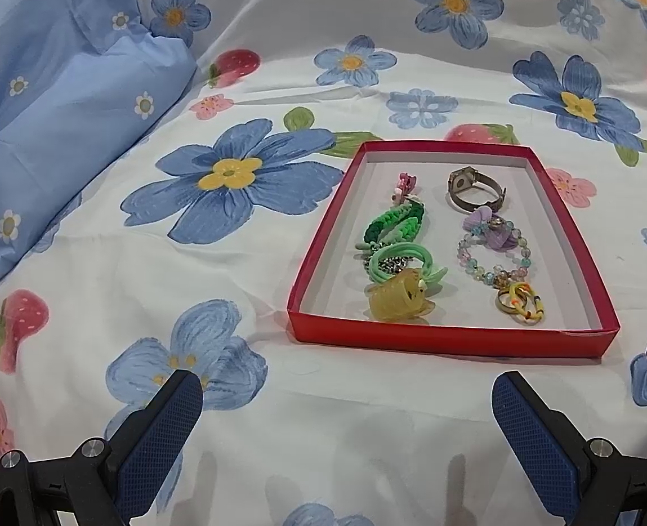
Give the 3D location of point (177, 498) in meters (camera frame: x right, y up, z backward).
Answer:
(-0.071, -0.109, -0.125)

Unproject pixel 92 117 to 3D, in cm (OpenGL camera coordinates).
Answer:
(-38.5, 24.0, -44.4)

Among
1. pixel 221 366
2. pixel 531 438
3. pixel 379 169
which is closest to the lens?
pixel 531 438

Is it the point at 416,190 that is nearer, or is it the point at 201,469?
the point at 201,469

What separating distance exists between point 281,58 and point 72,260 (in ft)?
1.705

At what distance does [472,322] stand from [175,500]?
0.206 meters

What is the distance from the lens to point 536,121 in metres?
0.433

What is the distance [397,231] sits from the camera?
0.924 feet

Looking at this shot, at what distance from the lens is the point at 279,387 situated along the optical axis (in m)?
0.167

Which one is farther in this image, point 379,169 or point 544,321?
point 379,169

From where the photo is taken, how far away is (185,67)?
596 mm

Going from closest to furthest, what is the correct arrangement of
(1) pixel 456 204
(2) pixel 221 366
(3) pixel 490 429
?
(3) pixel 490 429, (2) pixel 221 366, (1) pixel 456 204

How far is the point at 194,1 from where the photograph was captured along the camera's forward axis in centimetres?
54.3

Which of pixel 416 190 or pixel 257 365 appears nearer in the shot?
pixel 257 365

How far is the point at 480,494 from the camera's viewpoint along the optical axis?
11.3 centimetres

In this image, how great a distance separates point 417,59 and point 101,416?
2.191 ft

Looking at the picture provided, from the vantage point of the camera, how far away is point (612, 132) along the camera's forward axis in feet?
1.336

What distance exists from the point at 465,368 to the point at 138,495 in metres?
0.168

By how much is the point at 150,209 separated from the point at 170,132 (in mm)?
222

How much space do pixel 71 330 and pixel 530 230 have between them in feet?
1.401

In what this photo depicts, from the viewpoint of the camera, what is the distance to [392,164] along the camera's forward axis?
0.404 meters

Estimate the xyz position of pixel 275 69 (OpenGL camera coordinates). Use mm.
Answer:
(-97, 370, -590)

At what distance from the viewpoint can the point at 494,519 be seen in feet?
0.340
